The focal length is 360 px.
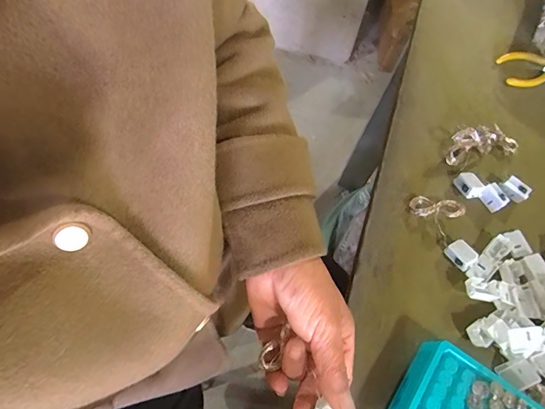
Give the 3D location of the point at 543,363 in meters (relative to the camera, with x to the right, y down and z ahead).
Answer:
(0.226, 0.132, 0.302)

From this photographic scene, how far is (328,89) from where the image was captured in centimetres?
128.7

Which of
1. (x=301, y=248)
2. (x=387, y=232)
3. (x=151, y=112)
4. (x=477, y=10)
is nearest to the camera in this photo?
(x=151, y=112)

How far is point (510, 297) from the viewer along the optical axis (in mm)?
333

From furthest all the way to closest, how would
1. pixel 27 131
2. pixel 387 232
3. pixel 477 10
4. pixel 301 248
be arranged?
pixel 477 10 → pixel 387 232 → pixel 301 248 → pixel 27 131

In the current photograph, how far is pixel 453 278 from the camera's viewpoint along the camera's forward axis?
0.35 m

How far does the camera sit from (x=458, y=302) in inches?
13.49

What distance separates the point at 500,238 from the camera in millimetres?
360

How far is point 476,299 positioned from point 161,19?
33.8 cm

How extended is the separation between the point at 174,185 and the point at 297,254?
4.10 inches

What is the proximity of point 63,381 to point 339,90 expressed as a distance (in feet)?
4.10

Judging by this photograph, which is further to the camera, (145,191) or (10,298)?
(145,191)

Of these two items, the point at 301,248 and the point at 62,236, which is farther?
the point at 301,248

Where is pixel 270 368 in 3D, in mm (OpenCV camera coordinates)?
(-1, 126, 279)

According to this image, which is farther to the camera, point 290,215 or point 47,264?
point 290,215

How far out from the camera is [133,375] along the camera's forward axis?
0.655 ft

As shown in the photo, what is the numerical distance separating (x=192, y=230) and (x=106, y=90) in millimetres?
82

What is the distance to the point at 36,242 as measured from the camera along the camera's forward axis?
16.9 centimetres

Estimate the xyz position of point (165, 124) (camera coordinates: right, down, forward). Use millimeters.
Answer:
(-54, -41, 183)

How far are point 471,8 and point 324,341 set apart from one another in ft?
1.62

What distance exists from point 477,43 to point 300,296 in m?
0.42

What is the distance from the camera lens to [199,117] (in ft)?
0.61

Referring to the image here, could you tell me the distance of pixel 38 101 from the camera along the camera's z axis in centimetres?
15.7
